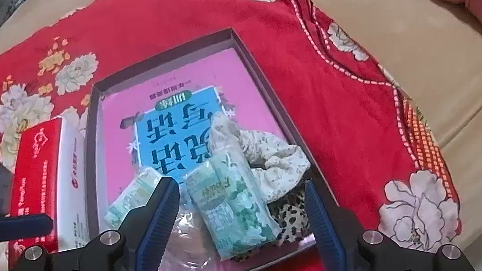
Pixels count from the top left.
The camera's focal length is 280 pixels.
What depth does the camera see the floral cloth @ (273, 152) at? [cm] 24.7 cm or so.
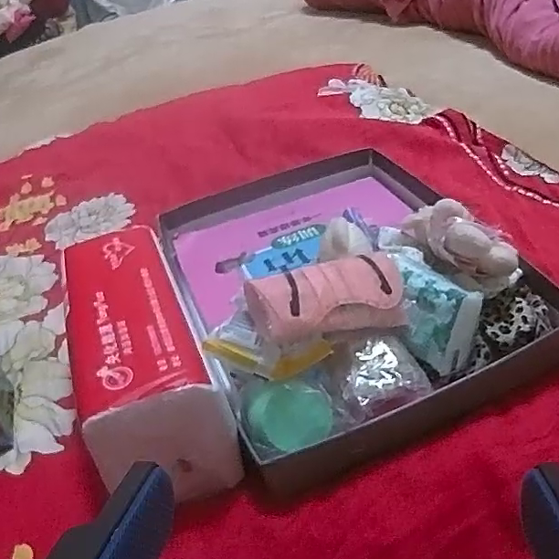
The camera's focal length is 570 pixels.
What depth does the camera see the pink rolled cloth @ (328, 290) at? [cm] 30.5 cm or so.
